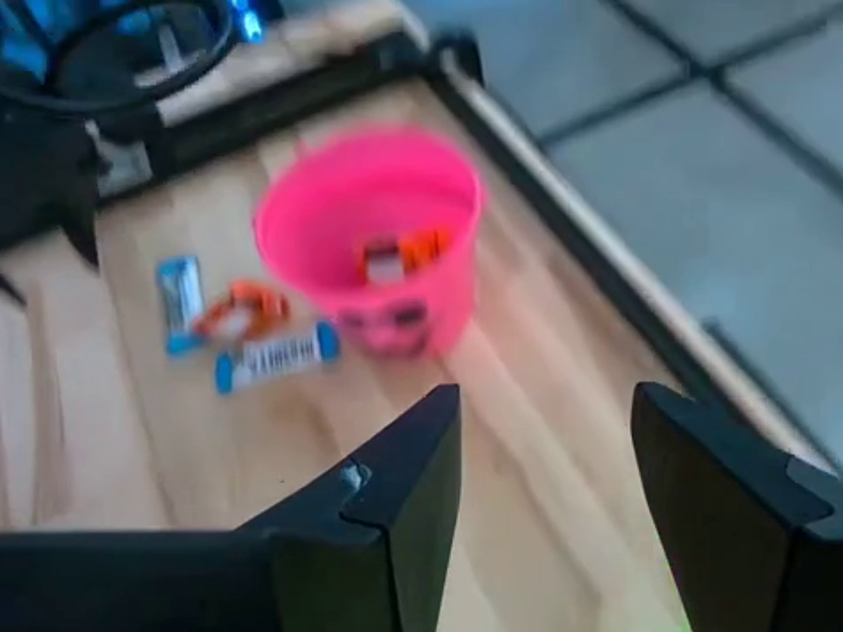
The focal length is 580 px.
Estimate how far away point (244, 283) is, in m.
0.46
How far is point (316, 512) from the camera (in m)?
0.06
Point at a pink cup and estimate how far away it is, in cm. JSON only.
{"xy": [387, 185], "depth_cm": 44.2}
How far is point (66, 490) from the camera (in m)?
0.41
